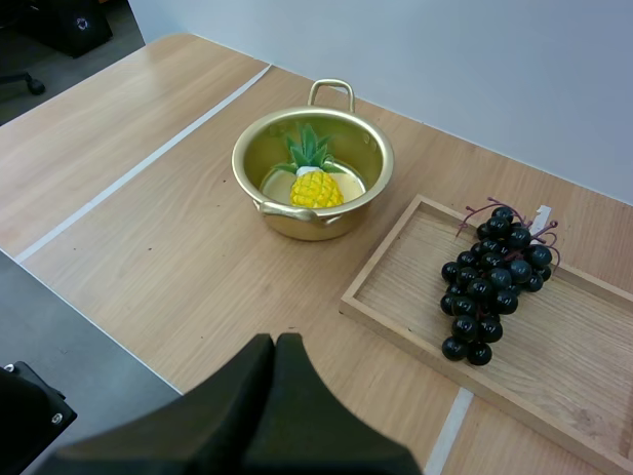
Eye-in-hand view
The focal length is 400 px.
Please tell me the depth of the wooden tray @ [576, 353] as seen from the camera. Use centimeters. 34.7 cm
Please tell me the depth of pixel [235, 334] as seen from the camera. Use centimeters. 36.9 cm
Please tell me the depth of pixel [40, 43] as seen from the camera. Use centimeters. 212.0 cm
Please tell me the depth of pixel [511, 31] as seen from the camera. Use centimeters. 41.1 cm
